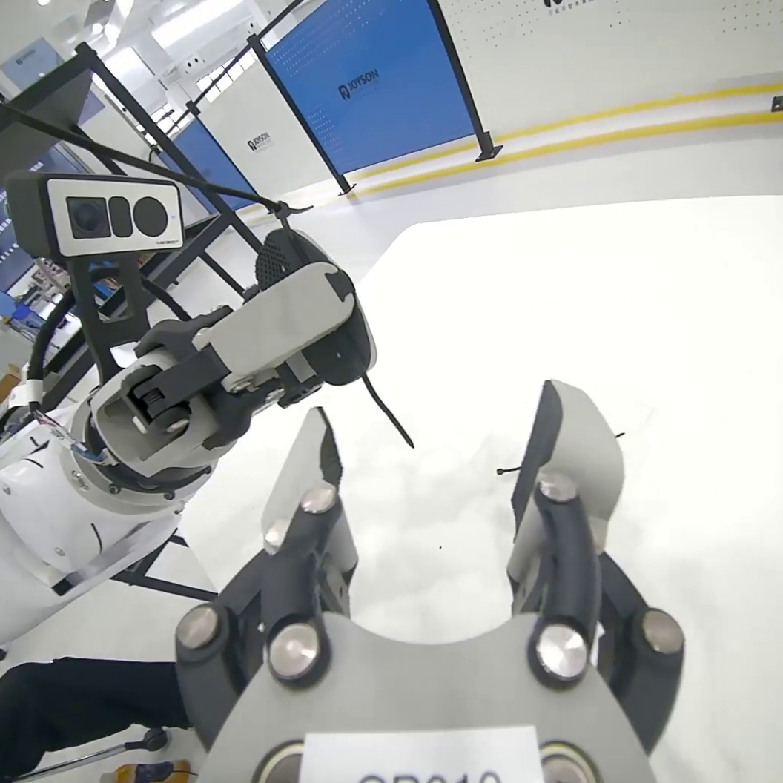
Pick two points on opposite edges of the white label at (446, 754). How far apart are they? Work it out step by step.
True span ≈ 3.3 cm
Edges: (303, 754), (539, 754)
Span in the image = 539 - 303 = 236 px
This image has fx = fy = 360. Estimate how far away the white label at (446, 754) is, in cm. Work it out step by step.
Distance = focal length · true span / span in the image = 360 · 3.3 / 236 = 5.0 cm
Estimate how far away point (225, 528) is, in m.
0.405
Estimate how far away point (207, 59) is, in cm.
320.1
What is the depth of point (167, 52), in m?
3.231
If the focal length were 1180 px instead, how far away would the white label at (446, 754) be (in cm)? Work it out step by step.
Distance = focal length · true span / span in the image = 1180 · 3.3 / 236 = 16.5 cm
